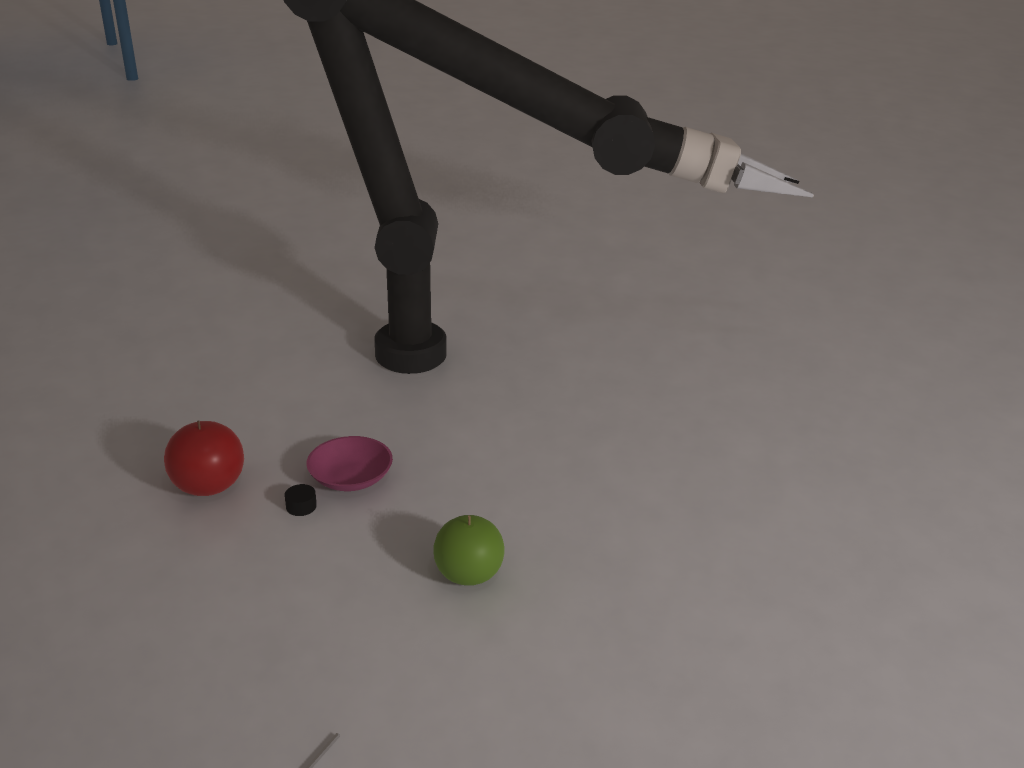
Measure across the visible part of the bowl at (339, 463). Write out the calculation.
Real size ≈ 9.5 cm
Opposite edges: (306, 463), (391, 463)
Apparent size = 391 − 306 = 85 px
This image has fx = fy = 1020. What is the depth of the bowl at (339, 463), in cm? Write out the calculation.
Distance from the camera = focal length × real size / apparent size = 1020 × 9.5 / 85 = 114.0 cm
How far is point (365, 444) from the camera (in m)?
1.187
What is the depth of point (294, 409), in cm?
127.9
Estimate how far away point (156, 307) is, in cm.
150.3
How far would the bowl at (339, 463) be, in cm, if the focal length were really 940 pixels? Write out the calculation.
Distance from the camera = focal length × real size / apparent size = 940 × 9.5 / 85 = 105.1 cm
